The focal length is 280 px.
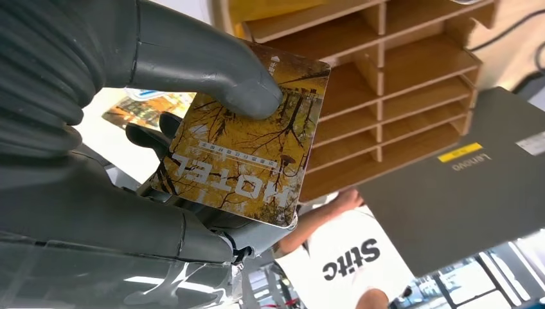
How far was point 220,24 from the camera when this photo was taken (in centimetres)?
23.5
